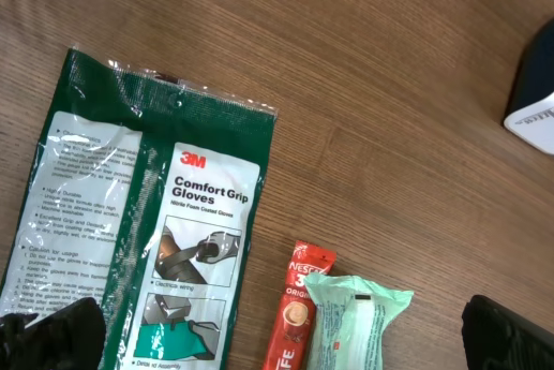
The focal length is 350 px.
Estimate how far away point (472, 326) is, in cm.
8.9
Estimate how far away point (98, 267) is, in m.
0.20
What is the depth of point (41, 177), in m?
0.20
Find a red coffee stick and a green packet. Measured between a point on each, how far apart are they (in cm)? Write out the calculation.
Red coffee stick: at (312, 257), depth ≈ 25.2 cm
Green packet: at (148, 173), depth ≈ 21.2 cm
Gap in the image plane ≈ 11.9 cm
Depth gap = 25.2 − 21.2 = 4.0 cm
Total distance = √(gap in the image plane² + depth gap²) = √(11.9² + 4.0²) = 12.6 cm
